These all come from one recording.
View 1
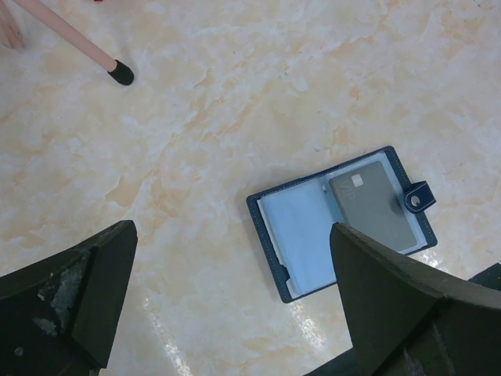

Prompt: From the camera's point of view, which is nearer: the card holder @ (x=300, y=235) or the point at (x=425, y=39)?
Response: Should be the card holder @ (x=300, y=235).

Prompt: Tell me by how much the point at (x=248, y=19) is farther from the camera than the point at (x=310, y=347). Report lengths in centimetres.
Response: It's 4.9 cm farther away.

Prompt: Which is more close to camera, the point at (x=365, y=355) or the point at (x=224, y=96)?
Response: I'd say the point at (x=365, y=355).

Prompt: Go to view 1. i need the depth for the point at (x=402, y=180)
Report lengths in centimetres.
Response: I'd estimate 33.3 cm.

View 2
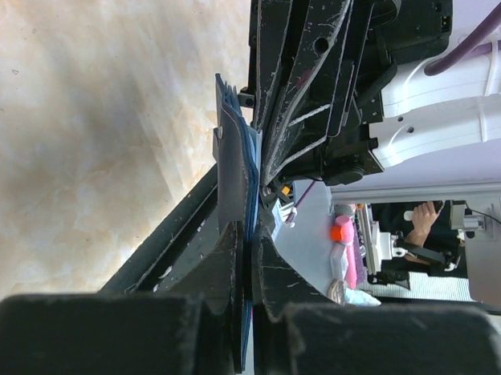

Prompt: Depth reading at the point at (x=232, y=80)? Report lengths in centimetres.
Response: About 41.4 cm.

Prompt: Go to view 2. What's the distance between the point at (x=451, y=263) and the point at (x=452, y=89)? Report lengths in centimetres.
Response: Best guess: 117.0 cm.

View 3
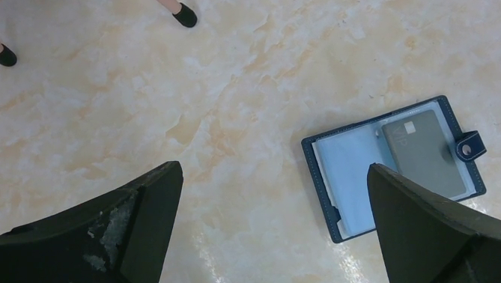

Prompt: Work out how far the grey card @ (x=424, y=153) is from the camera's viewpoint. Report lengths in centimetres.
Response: Depth: 30.2 cm.

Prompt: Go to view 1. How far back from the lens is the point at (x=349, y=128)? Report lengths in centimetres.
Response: The depth is 34.8 cm.

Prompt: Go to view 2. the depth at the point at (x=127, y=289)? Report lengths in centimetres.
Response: Roughly 24.6 cm from the viewpoint.

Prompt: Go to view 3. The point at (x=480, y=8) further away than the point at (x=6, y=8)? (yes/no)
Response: No

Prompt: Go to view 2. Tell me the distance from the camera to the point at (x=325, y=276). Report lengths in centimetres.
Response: Depth: 77.3 cm.

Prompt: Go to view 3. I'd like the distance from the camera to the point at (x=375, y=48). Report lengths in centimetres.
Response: I'd say 33.2 cm.

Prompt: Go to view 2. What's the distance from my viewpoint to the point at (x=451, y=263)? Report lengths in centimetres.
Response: Close to 127.9 cm.

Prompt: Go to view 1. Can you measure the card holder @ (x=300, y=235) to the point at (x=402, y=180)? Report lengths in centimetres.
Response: It comes to 11.4 cm.

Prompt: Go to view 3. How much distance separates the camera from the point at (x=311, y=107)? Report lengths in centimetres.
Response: Maybe 33.8 cm.

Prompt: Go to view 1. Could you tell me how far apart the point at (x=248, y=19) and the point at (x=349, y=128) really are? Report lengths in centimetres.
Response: 16.2 cm or so.

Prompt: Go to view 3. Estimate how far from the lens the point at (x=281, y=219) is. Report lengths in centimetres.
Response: It's about 33.2 cm away.

